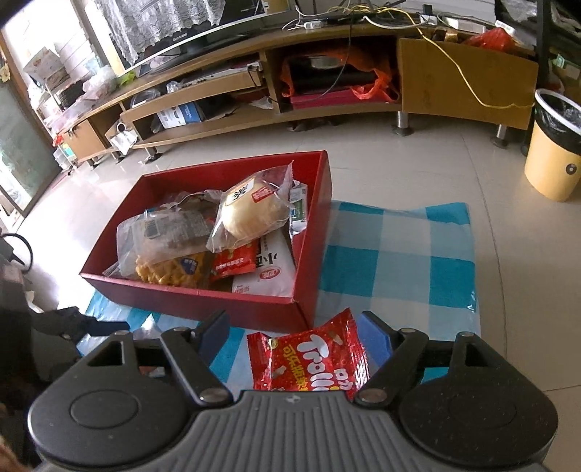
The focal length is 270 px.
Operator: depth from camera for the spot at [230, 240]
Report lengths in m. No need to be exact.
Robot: about 0.27 meters
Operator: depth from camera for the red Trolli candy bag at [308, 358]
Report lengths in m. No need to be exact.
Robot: about 0.21 meters
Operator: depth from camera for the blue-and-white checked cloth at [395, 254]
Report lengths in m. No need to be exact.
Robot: about 0.27 meters
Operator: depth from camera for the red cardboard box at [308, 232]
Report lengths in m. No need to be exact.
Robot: about 0.22 meters
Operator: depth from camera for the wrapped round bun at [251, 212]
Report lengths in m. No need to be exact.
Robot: about 0.25 meters
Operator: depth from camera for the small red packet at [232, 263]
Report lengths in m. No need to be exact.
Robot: about 0.27 meters
